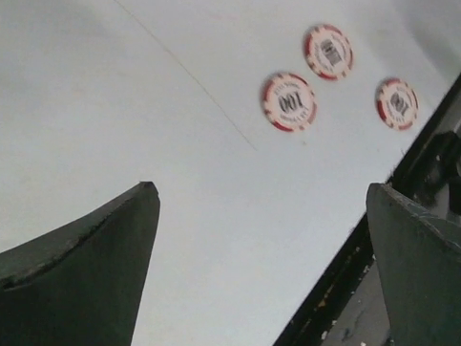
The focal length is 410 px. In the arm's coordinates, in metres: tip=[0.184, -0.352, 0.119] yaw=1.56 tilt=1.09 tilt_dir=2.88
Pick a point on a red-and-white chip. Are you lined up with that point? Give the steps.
Red-and-white chip: pixel (288, 97)
Going straight down, the gripper lands at: (183, 198)
Error right in the picture: about 0.070 m
Error up in the picture: about 0.069 m
Picture right, in the arm's axes = (cos(yaw), sin(yaw)) = (cos(1.56), sin(1.56)) = (0.011, 1.000)
Picture up, in the arm's axes = (-sin(yaw), cos(yaw)) = (-1.000, 0.011)
Move = error right * picture right + error up * picture up = 0.070 * (0.011, 1.000) + 0.069 * (-1.000, 0.011) = (-0.068, 0.071) m
Goal = tip + move = (0.184, -0.352) + (-0.068, 0.071) = (0.116, -0.281) m
Length of the move = sqrt((-0.068)^2 + 0.071^2) = 0.098 m
Lined up (within 0.02 m)? 0.098 >= 0.02, so no
